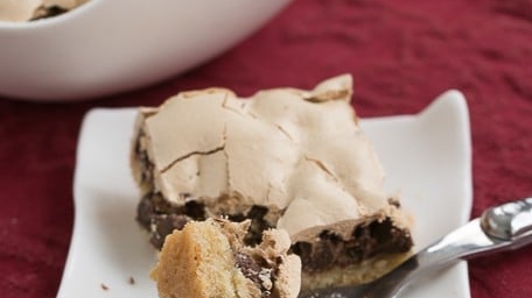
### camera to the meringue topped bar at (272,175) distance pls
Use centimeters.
about 54.1 cm

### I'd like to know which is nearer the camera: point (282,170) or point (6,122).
point (282,170)

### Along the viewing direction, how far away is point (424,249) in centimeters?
about 54.2 cm

